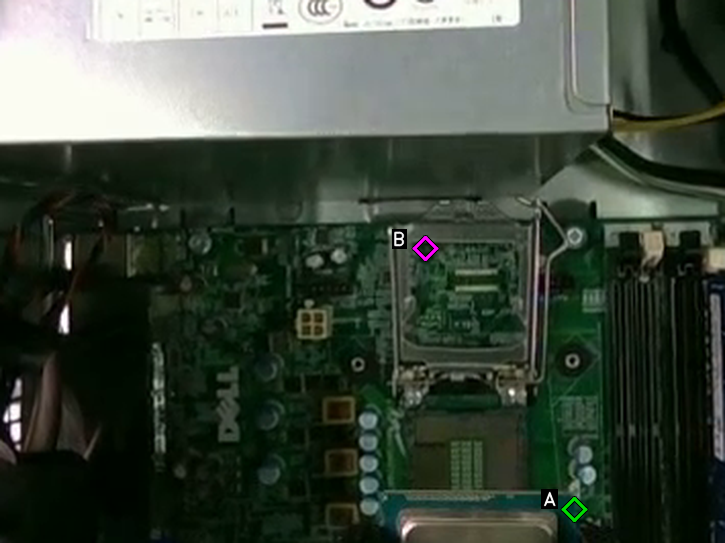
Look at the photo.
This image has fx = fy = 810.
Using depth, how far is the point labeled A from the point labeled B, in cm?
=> About 14.3 cm.
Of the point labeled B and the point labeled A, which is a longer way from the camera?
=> The point labeled B.
